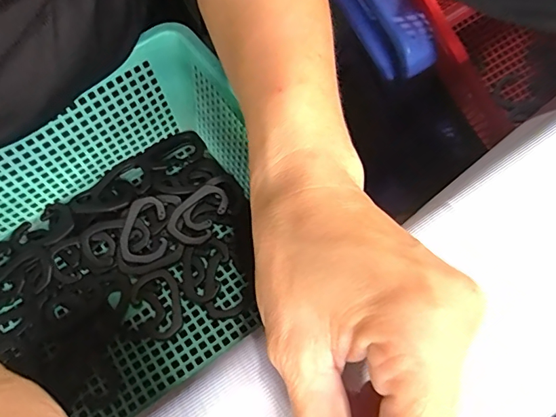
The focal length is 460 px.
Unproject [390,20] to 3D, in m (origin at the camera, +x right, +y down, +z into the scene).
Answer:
(0.108, -0.180, 0.438)

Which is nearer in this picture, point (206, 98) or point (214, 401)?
point (214, 401)

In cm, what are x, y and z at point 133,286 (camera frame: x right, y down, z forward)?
(-11.1, 5.9, 34.9)

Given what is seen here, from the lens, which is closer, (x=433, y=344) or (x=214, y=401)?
(x=433, y=344)

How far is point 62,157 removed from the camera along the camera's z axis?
1.140 ft

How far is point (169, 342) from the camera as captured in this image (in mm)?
334

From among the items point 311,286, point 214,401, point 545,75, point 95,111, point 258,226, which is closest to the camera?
point 311,286

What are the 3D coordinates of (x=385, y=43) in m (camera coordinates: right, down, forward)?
(0.111, -0.170, 0.470)

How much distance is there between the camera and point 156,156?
0.390m

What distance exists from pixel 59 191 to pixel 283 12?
25.4 cm

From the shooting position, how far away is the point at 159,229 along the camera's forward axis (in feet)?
1.184

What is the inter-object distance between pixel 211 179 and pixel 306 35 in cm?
18.6

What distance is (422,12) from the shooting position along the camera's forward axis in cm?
43.7

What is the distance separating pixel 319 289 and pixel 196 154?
0.939 feet

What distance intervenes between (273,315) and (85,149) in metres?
0.266

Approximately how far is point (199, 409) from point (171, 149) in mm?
263

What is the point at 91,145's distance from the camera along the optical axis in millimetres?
356

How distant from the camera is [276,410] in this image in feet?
0.600

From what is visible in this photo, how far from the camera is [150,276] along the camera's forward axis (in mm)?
354

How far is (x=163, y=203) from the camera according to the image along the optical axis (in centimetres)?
36.7

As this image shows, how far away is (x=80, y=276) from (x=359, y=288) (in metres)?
0.289

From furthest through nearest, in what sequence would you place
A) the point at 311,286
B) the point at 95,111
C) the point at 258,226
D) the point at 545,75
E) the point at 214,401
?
the point at 545,75 > the point at 95,111 > the point at 214,401 > the point at 258,226 > the point at 311,286

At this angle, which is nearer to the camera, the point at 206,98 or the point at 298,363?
the point at 298,363
